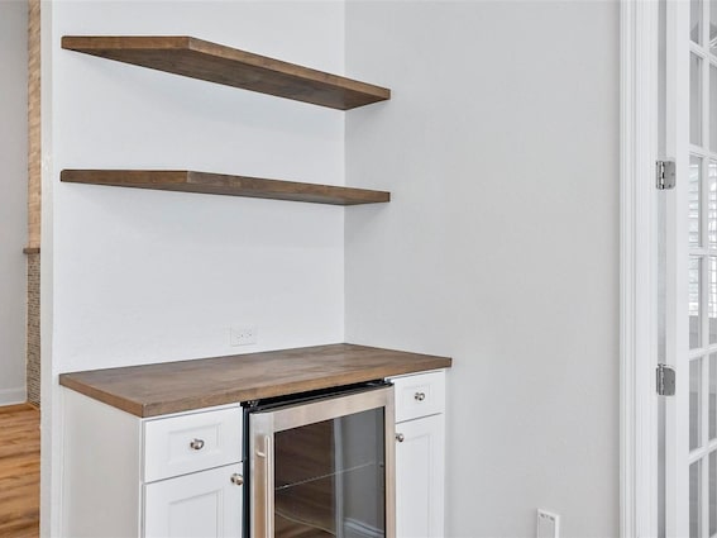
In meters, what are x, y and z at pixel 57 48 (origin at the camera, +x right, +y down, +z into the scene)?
(-0.95, -0.70, 1.97)

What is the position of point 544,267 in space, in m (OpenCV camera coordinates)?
(0.61, 0.00, 2.03)

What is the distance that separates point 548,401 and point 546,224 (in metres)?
0.58

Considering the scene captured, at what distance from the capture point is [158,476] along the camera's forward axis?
5.15 ft

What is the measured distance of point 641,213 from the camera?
177 centimetres

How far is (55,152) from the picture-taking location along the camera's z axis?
1963 mm

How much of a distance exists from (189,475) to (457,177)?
4.51 ft

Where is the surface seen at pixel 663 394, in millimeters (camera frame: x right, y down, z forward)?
(876, 360, 1772)

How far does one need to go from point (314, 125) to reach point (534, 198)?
1047mm

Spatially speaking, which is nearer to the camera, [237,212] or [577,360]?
[577,360]

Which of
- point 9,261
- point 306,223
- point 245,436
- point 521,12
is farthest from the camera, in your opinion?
point 9,261

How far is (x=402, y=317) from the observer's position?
98.6 inches

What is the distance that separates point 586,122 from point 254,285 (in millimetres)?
1354

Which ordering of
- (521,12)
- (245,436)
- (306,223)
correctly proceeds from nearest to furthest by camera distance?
(245,436), (521,12), (306,223)

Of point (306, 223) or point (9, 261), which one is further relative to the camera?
point (9, 261)

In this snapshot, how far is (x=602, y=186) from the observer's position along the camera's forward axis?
1.88 metres

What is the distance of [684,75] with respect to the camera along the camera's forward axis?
1.77m

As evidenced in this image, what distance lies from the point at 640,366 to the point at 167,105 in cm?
178

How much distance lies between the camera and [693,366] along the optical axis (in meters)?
1.91

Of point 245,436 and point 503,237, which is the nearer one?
point 245,436

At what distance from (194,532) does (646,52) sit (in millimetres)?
1829

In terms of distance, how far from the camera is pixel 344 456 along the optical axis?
2006 millimetres

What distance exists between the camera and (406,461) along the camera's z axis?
2.17 meters
